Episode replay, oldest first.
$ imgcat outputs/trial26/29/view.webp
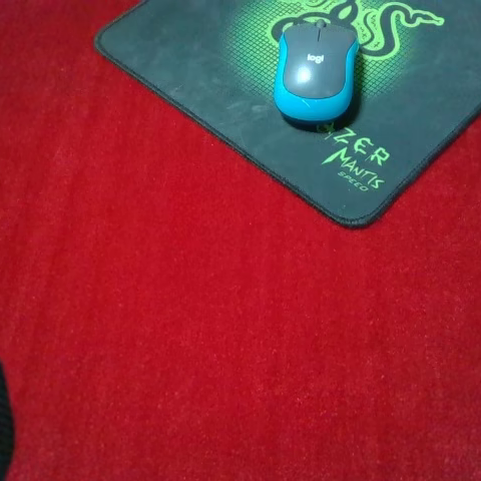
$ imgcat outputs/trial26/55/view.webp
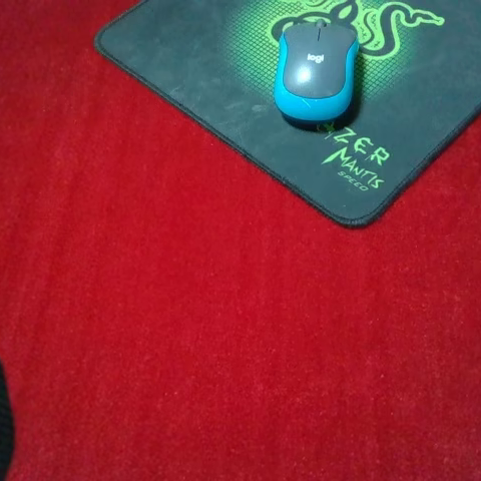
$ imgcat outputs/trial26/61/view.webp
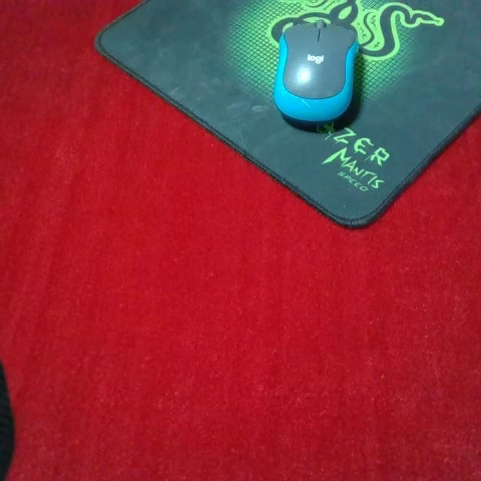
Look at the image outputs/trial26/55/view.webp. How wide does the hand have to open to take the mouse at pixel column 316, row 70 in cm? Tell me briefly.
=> The width across the mouse at pixel column 316, row 70 works out to 5.5 cm.
